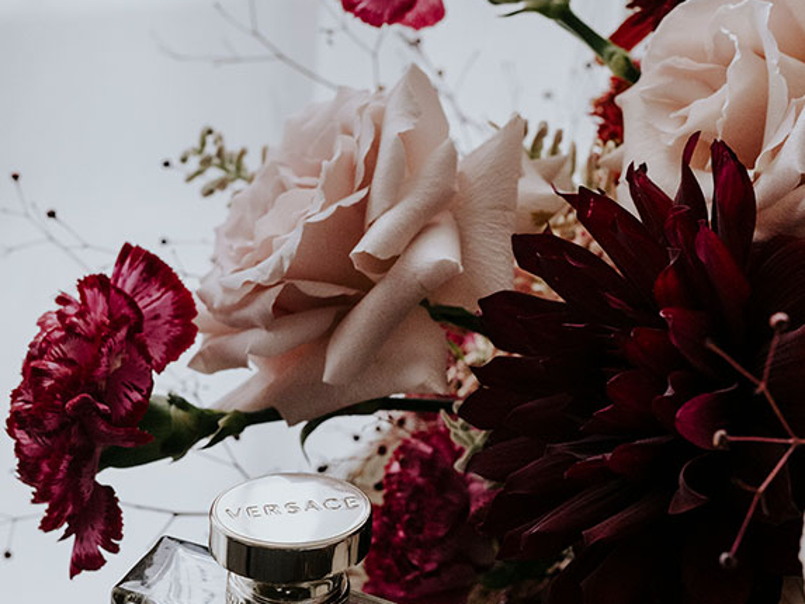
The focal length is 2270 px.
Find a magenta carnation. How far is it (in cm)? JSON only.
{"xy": [93, 391], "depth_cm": 49.5}
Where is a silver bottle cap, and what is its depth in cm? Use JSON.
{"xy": [290, 527], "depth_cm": 49.3}
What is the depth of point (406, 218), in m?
0.513
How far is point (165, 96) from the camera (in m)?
0.632
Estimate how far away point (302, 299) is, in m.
0.524
